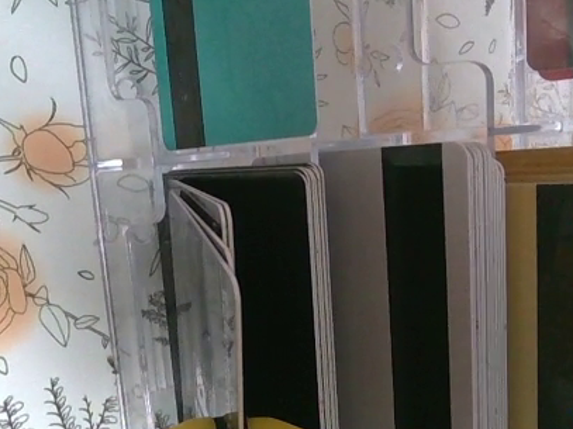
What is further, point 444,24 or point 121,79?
point 444,24

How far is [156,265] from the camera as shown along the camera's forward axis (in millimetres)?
148

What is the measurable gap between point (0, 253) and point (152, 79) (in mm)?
60

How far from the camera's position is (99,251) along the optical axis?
0.14 meters

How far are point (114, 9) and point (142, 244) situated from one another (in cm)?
6.1

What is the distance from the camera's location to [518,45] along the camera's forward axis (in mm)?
234

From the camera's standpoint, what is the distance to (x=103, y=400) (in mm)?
141

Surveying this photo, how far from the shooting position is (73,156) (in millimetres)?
134

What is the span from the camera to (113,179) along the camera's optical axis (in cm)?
14.0

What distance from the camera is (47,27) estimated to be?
5.09 inches

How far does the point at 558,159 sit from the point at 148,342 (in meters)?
0.11

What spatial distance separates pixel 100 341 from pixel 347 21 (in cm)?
12.5

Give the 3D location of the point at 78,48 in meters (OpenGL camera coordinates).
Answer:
(-0.052, 0.042, -0.134)

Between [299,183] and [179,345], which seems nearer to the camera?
[299,183]

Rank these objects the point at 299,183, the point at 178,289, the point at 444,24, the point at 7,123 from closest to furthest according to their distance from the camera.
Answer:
the point at 299,183 → the point at 7,123 → the point at 178,289 → the point at 444,24

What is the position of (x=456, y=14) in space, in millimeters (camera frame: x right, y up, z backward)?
(62, 73, -212)

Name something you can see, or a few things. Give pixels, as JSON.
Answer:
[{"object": "teal card", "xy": [237, 11]}, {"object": "dark card", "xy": [224, 321]}]

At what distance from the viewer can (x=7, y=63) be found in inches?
4.89
